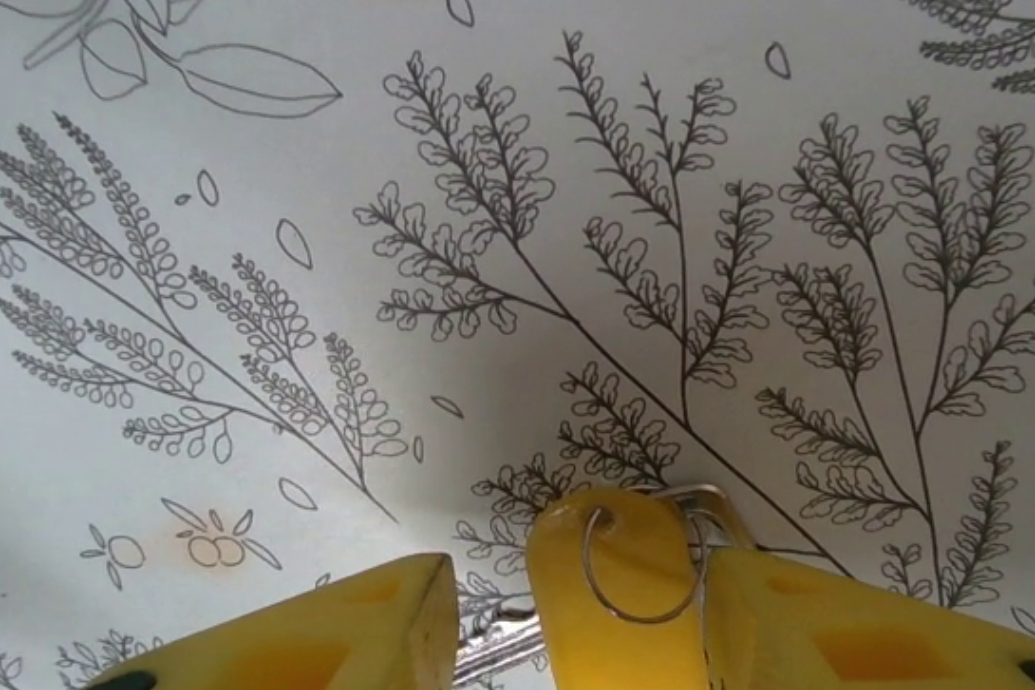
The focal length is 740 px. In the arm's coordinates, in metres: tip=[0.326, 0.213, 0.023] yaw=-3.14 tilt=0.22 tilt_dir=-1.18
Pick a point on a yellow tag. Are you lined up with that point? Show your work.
Yellow tag: pixel (631, 681)
Spot straight below the gripper: (583, 556)
Offset right in the image ≈ 0.007 m
Offset up in the image ≈ -0.021 m
Image right, in the arm's axes = (cos(yaw), sin(yaw)) = (cos(-3.14), sin(-3.14)) = (-1.000, -0.002)
Image up, in the arm's axes = (-sin(yaw), cos(yaw)) = (0.002, -1.000)
Move = offset right × image right + offset up × image up = 0.007 × (-1.000, -0.002) + (-0.021) × (0.002, -1.000) = (-0.007, 0.021) m
Goal = tip + move = (0.326, 0.213) + (-0.007, 0.021) = (0.319, 0.234) m
Distance to move = √((-0.007)² + 0.021²) = 0.022 m
Lined up (within 0.02 m)? 0.022 ≥ 0.02, so no
